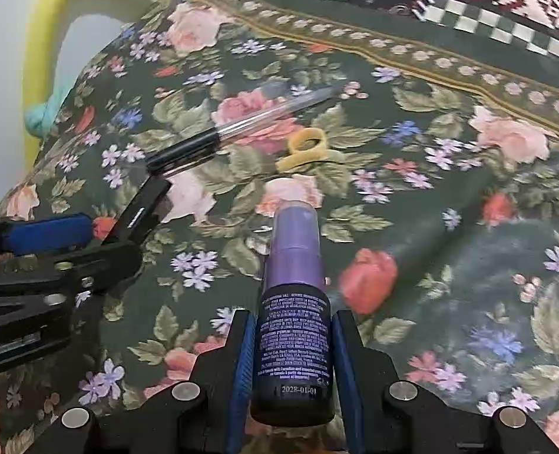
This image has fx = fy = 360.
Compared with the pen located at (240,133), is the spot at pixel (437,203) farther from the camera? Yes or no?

No.

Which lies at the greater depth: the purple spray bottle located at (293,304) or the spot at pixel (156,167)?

The spot at pixel (156,167).

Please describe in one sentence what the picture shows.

A black and purple bottle lies between dark gripper fingers on a dark floral cloth, with a clear pen-like object, its black cap and a small yellow object nearby.

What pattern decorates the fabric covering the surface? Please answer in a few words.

A floral pattern

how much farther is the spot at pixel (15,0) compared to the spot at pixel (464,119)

31.5 cm.

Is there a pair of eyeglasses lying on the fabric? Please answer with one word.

No

